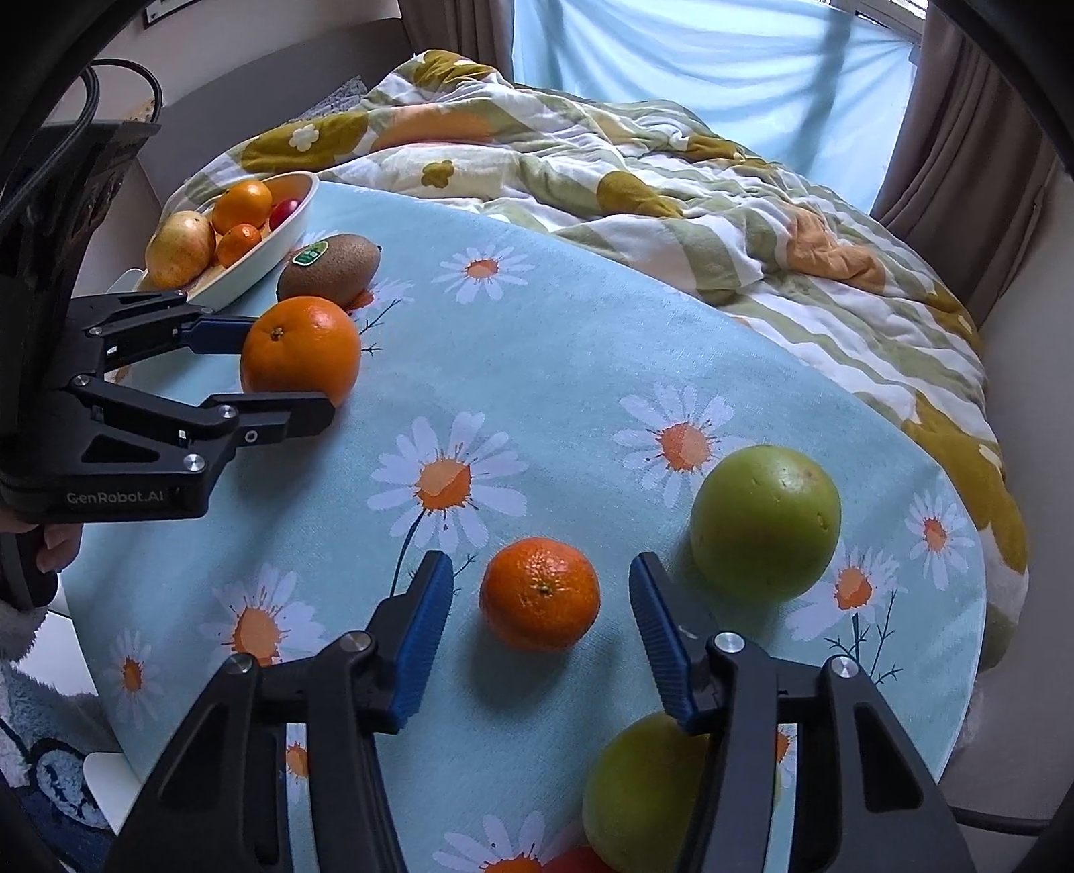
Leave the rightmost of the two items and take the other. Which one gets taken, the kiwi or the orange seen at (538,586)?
the kiwi
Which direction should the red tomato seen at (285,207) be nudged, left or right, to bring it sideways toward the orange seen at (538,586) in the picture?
right
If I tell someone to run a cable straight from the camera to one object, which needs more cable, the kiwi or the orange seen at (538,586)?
the kiwi
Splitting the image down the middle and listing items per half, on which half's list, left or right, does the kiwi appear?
left
